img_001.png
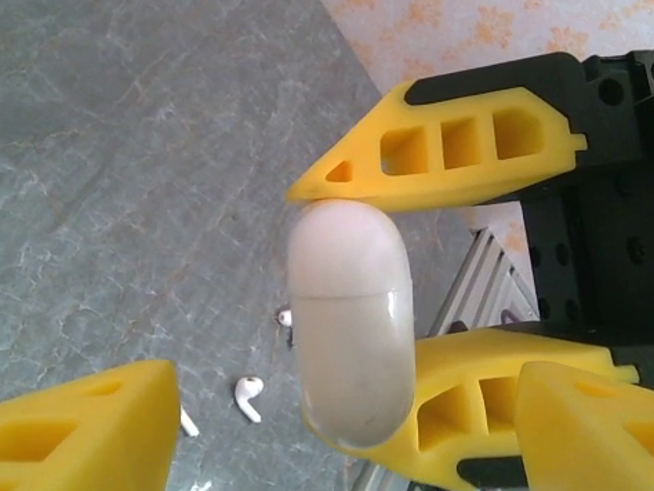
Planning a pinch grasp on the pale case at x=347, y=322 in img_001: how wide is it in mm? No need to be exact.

21 millimetres

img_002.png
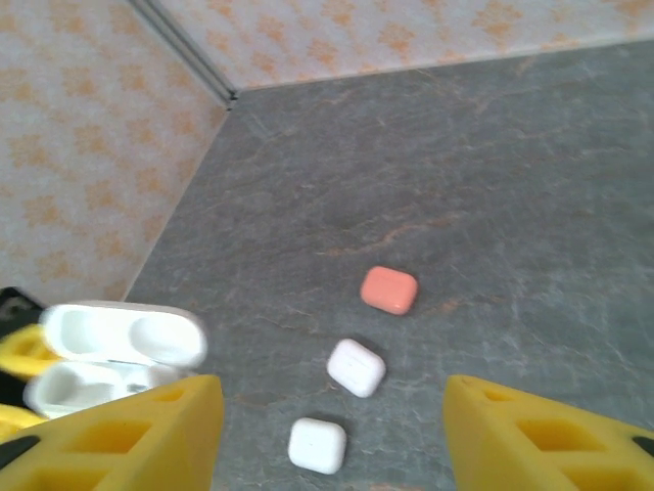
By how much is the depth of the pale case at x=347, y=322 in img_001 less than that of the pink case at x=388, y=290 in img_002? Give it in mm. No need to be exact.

332 millimetres

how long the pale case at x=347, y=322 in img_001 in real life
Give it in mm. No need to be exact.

42 millimetres

